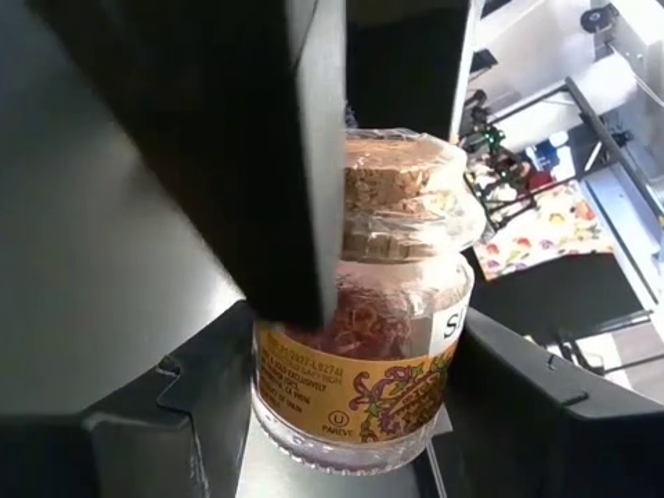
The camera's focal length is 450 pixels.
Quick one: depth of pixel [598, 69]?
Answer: 4.491 metres
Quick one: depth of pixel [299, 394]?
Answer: 0.078 metres
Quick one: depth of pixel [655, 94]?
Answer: 4.194 metres
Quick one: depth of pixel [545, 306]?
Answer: 4.158 metres
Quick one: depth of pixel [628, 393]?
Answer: 0.066 metres
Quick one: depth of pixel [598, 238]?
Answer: 4.179 metres
